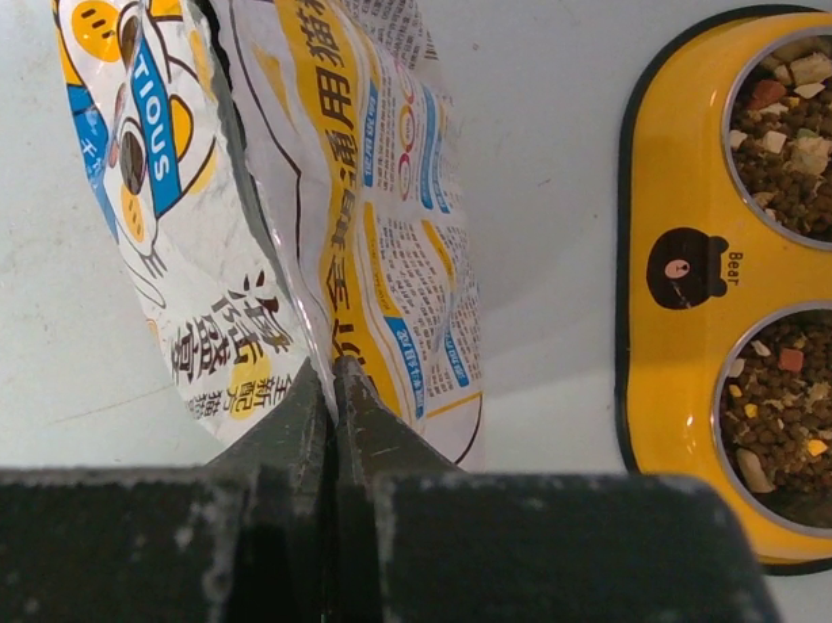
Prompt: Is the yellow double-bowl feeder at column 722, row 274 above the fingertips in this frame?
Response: yes

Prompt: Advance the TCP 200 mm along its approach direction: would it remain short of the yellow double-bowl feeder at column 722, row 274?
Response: no

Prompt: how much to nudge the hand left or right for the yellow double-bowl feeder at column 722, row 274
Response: right by 235 mm

